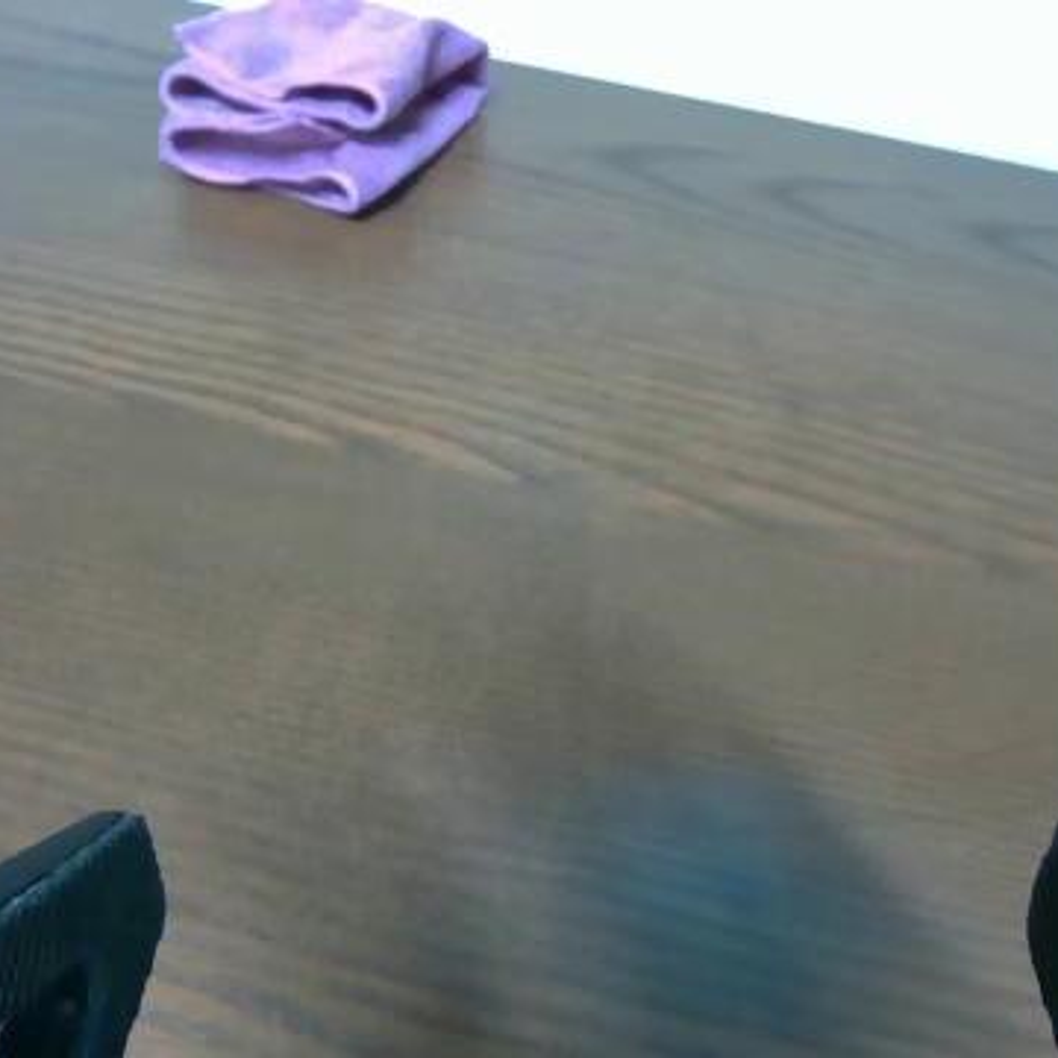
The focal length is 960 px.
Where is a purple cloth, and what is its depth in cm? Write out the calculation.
Location: (324, 89)
Endpoints: (171, 65), (461, 131)
Size in the image = √((461 - 171)² + (131 - 65)²) = 297 px
True size ≈ 13.2 cm
Depth = focal length × true size / size in the image = 960 × 13.2 / 297 = 42.7 cm
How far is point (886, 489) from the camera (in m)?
0.347
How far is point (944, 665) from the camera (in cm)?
29.4
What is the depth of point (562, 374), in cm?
36.6
